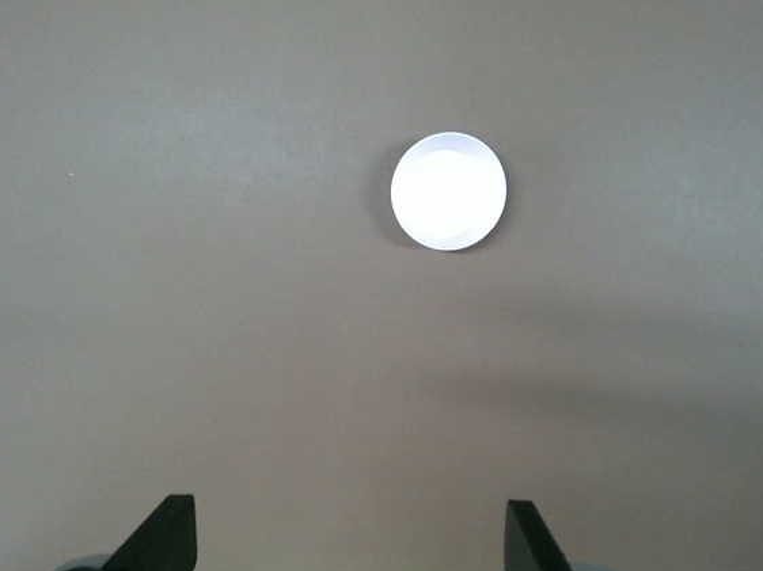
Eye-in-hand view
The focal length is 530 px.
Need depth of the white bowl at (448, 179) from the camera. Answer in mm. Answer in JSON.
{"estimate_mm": 581}

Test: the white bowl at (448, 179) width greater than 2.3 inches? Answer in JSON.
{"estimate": true}

